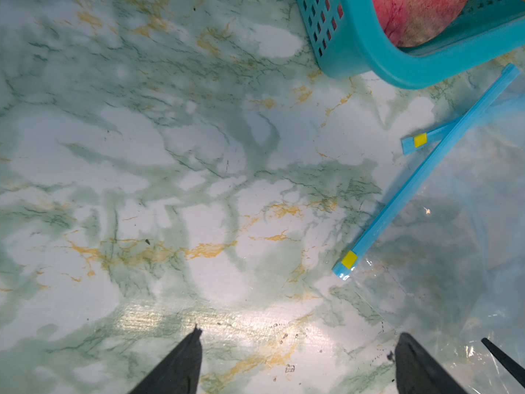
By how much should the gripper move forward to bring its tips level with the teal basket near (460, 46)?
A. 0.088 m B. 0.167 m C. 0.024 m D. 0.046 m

A

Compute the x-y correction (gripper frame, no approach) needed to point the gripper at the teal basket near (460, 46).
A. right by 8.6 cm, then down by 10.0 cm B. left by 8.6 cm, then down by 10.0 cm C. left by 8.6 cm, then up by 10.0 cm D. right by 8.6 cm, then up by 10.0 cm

D

